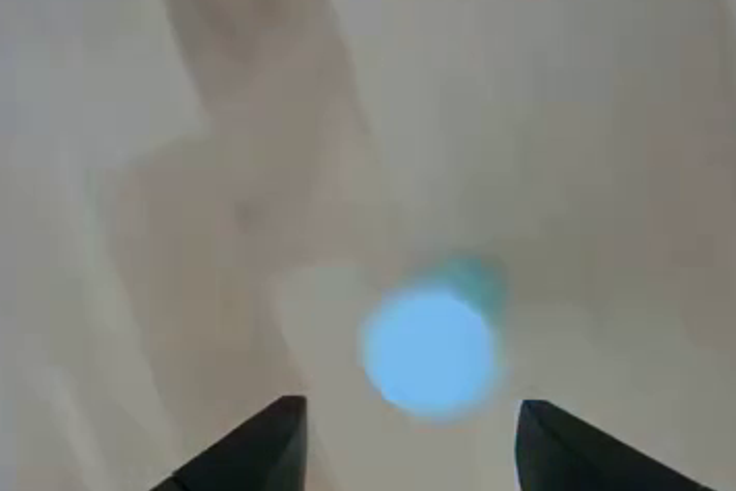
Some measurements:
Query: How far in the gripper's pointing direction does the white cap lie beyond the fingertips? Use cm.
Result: 2.6 cm.
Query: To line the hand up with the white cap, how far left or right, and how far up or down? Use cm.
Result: Right: 0.6 cm; up: 0.3 cm.
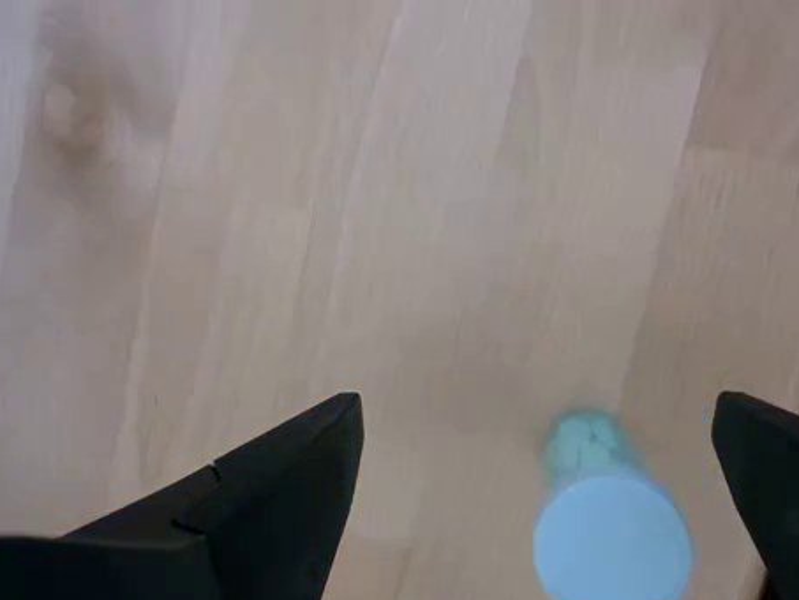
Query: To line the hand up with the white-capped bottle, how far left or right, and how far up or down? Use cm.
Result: Right: 1.1 cm; down: 0.9 cm.
